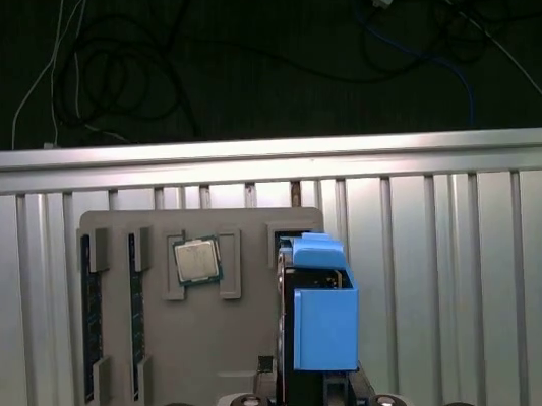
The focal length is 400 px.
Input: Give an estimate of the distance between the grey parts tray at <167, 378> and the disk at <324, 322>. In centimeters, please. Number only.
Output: 27.4
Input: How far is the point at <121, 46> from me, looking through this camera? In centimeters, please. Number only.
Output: 122.3
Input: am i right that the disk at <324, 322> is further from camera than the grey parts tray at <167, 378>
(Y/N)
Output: N.
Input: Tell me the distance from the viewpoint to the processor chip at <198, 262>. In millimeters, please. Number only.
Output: 332
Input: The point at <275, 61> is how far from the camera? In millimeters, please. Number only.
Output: 1215
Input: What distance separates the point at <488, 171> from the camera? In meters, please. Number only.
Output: 0.354
